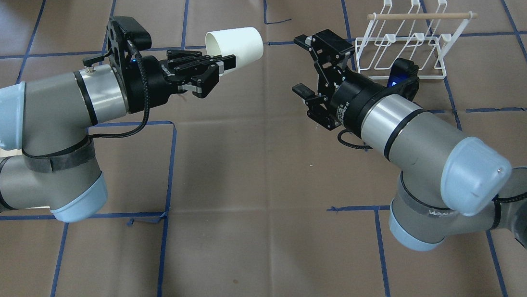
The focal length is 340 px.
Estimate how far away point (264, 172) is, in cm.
82.5
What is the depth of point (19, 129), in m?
0.392
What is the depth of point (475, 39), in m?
0.949
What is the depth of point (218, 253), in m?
0.752
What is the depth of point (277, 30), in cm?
100.1
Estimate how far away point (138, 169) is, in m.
0.846
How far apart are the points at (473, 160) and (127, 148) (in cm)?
77.2
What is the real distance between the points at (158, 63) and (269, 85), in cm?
49.0
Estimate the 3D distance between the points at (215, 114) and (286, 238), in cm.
36.3
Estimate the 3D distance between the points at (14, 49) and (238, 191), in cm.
84.3
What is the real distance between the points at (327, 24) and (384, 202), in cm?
53.4
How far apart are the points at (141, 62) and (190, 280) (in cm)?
50.7
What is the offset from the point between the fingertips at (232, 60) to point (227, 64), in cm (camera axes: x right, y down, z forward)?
-0.7, 1.0, -2.0
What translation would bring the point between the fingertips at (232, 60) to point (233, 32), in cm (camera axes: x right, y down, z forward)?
0.0, -5.3, 2.3
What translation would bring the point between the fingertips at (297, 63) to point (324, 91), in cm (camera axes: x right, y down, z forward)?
3.5, 5.1, -5.3
